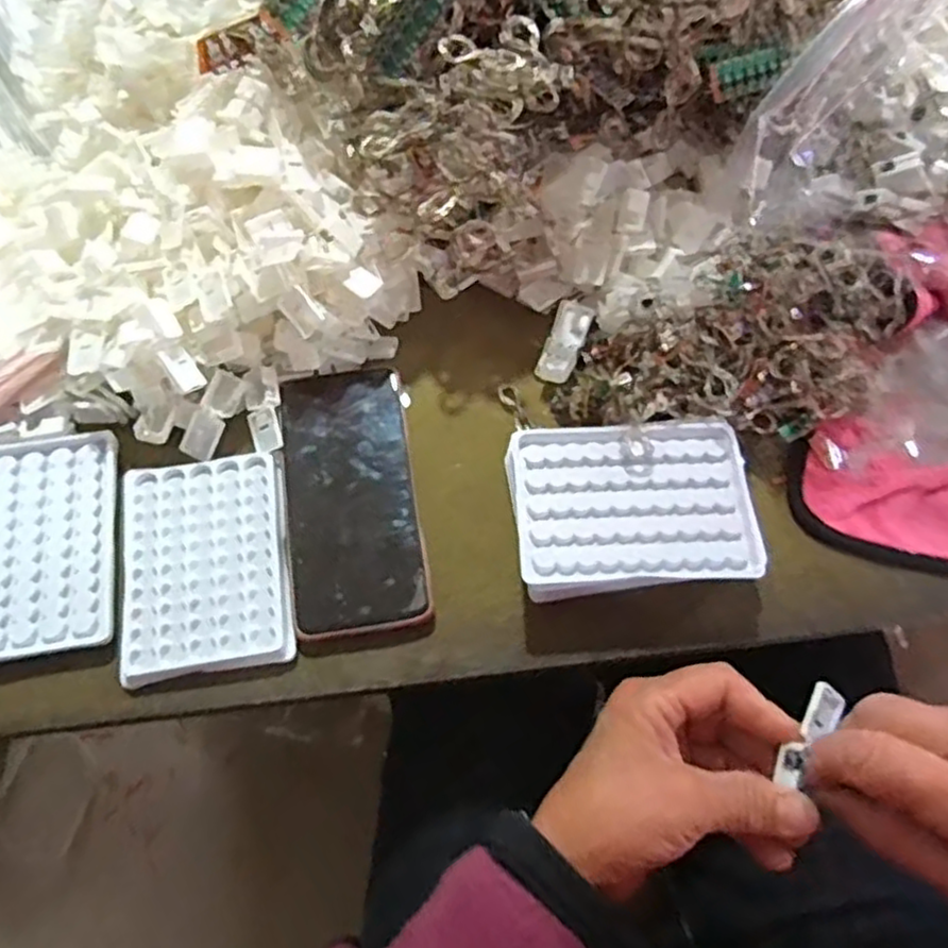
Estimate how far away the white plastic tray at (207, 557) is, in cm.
42.5
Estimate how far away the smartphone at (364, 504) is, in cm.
44.0
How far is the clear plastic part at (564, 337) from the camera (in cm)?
48.4
